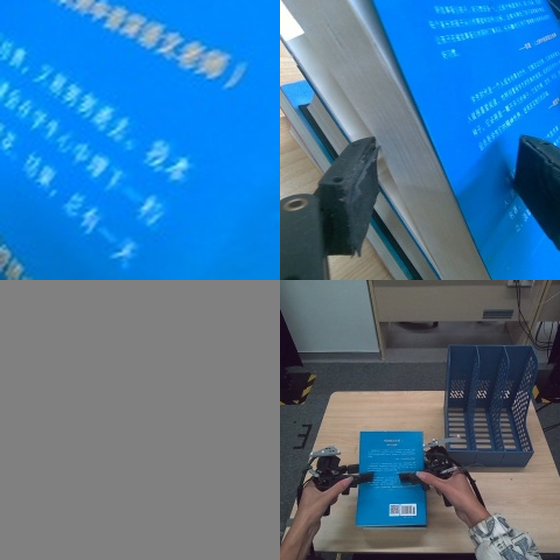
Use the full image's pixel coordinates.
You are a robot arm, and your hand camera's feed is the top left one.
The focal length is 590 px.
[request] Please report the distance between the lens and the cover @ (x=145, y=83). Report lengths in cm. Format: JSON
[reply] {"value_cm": 7.0}
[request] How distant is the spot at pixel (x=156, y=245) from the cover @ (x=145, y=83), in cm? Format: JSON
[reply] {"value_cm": 1.9}
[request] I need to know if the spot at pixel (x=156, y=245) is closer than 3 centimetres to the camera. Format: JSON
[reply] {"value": false}
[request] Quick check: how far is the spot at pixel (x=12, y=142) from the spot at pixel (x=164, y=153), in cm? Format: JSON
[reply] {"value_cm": 2.6}
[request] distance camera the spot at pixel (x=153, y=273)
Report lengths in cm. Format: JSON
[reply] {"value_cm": 6.2}
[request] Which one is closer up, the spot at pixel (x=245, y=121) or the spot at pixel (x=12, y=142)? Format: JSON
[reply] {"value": "spot at pixel (x=245, y=121)"}
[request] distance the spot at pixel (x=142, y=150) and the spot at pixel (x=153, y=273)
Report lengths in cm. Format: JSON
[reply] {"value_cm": 1.4}
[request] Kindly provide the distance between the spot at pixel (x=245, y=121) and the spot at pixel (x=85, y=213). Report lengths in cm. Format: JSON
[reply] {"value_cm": 2.2}
